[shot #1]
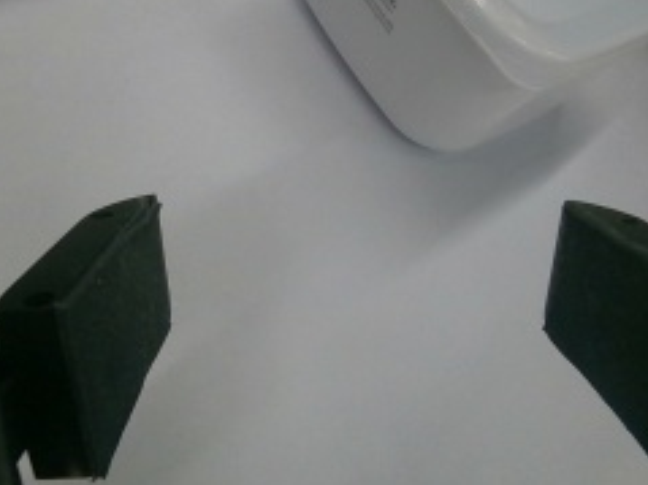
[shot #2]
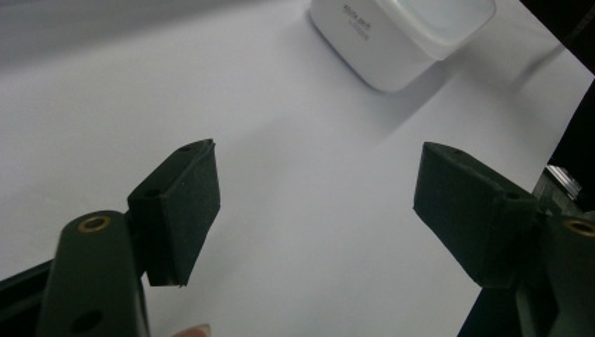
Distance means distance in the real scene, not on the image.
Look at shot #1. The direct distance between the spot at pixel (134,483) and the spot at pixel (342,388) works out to 62 mm.
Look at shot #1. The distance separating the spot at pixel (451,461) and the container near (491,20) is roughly 128 mm.
